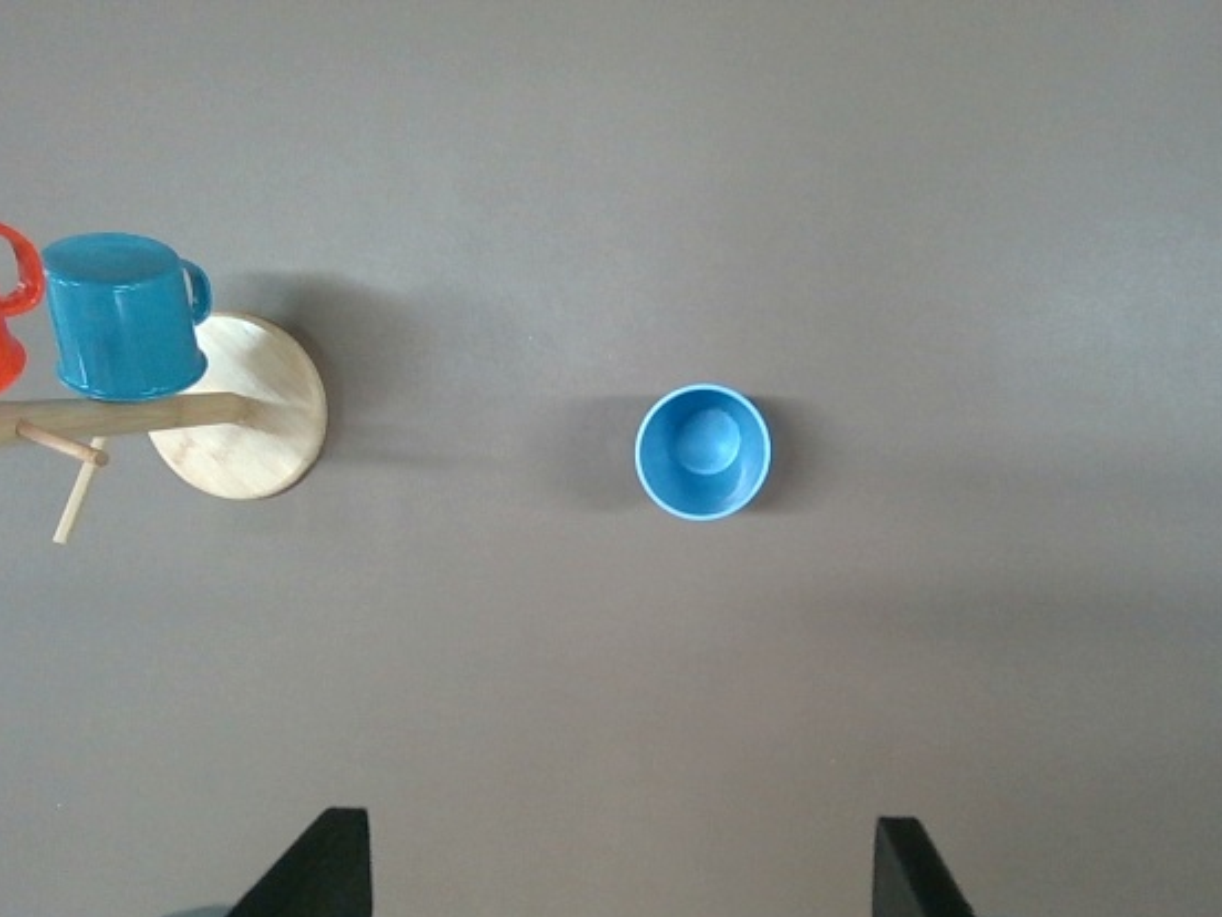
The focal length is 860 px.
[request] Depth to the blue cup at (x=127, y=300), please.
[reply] Estimated at 44.1 centimetres.
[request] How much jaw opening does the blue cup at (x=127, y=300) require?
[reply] About 8.7 centimetres.
